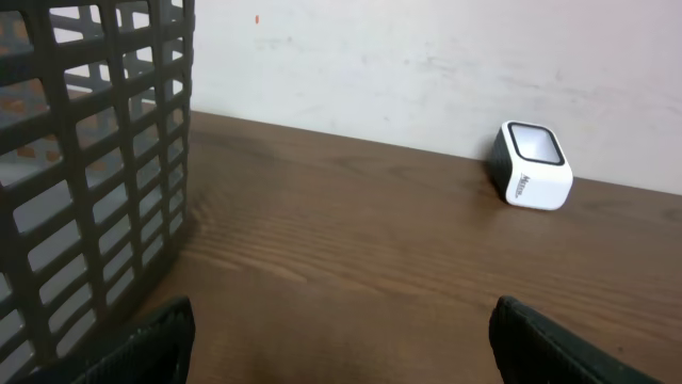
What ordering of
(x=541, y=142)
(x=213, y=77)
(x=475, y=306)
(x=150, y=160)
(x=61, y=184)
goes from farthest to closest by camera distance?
(x=213, y=77) > (x=541, y=142) > (x=475, y=306) > (x=150, y=160) > (x=61, y=184)

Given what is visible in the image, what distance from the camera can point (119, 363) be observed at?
65mm

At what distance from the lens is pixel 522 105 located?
0.551 metres

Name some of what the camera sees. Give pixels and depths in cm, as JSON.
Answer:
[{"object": "scanner", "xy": [532, 165], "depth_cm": 46.5}, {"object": "large grey plastic basket", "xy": [92, 160], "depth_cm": 16.5}]

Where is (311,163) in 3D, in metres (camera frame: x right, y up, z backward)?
(-0.046, 0.041, -0.508)

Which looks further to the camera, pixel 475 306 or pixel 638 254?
pixel 638 254

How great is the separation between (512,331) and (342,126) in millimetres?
544

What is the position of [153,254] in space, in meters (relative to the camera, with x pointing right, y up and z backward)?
(-0.144, -0.047, -0.261)

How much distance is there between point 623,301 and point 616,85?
0.348 meters

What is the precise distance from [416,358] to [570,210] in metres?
0.373

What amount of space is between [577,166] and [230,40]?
619 mm

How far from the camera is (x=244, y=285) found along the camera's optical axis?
304 millimetres

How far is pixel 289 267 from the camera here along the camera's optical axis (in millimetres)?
330

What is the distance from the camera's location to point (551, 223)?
0.463m

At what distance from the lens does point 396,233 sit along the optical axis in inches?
15.65

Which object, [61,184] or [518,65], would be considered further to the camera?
[518,65]

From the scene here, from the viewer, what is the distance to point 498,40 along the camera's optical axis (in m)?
0.514

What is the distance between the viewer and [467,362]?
271 millimetres
